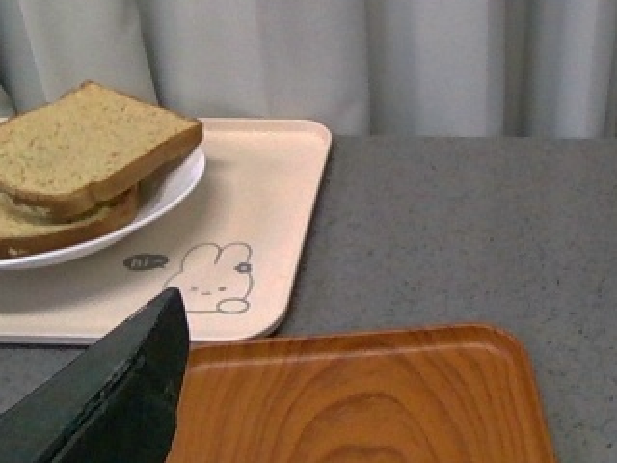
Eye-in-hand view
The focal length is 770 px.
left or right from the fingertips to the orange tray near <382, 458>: left
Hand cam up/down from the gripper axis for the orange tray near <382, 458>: down
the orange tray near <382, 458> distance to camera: 41 centimetres
